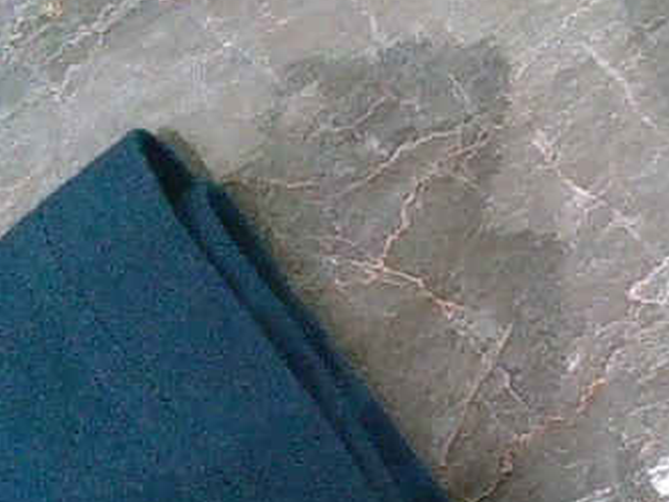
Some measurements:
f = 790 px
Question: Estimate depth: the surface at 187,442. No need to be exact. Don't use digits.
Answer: Thirteen centimetres

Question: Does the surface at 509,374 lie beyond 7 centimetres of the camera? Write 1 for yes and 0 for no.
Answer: 1

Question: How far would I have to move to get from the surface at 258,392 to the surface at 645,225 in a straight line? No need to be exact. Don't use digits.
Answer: Seven centimetres

